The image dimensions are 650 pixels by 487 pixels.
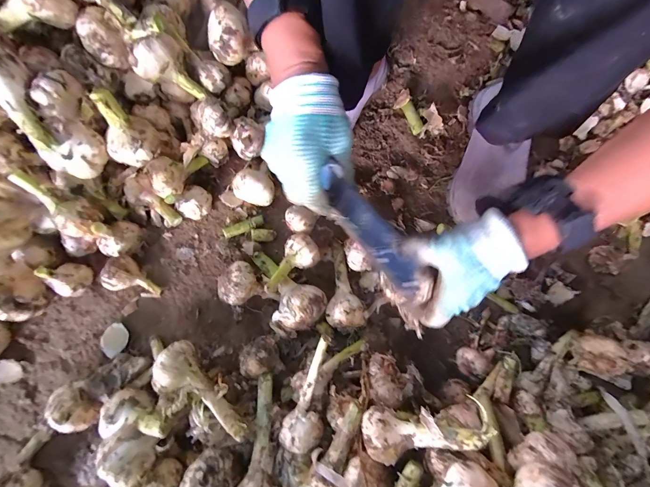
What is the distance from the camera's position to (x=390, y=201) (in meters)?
0.435

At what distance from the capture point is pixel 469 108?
45.6cm

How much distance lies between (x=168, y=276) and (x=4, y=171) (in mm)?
203

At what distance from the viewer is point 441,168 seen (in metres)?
0.448

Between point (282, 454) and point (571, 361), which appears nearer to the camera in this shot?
point (282, 454)

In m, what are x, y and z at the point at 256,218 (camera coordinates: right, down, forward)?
(-0.099, -0.036, 0.412)

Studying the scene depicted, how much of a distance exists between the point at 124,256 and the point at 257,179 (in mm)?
203

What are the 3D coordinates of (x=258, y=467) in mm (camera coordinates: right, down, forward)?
(-67, 228, 291)

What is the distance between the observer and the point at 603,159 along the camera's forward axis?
21.9 centimetres

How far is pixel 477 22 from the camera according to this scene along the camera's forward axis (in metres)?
0.491

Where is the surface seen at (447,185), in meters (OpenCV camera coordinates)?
(0.186, -0.089, 0.434)

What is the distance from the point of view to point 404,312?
29.6 cm

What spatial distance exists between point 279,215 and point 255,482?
321 millimetres

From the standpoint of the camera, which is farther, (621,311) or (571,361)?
(621,311)

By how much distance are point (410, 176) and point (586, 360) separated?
31.7 cm

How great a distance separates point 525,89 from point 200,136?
0.358m

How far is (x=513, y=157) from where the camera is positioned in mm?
382

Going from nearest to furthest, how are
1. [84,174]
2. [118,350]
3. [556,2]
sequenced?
1. [556,2]
2. [84,174]
3. [118,350]

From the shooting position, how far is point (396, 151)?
45.0cm

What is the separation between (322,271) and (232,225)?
0.147 metres

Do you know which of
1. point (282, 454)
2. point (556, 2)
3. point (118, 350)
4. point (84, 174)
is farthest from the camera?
point (118, 350)

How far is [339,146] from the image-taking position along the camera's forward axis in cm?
24.3

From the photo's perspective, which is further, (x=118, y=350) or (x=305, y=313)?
(x=118, y=350)
